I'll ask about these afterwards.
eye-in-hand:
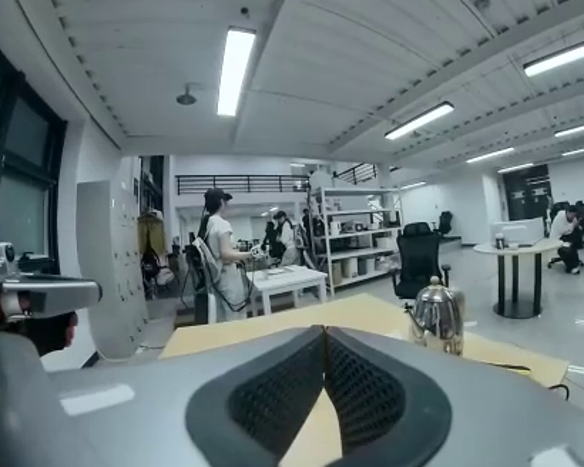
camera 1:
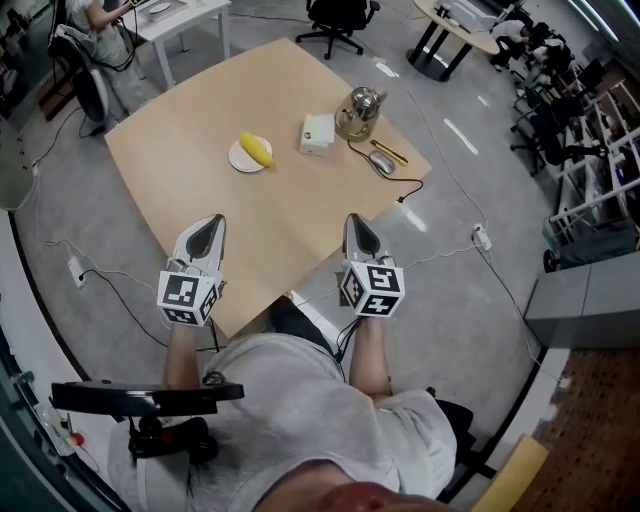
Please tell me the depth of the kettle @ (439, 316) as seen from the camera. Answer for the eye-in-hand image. Roughly 1.5 feet.
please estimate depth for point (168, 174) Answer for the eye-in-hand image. Estimated at 17.7 feet.
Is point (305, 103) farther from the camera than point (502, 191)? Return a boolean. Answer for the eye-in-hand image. False
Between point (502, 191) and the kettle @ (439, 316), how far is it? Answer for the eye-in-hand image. Best guess: 19.2 feet.
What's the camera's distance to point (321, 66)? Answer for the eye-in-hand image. Somewhere near 6.0 feet.
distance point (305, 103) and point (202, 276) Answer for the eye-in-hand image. About 7.8 feet apart.
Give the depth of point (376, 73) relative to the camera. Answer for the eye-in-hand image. About 6.2 feet from the camera.
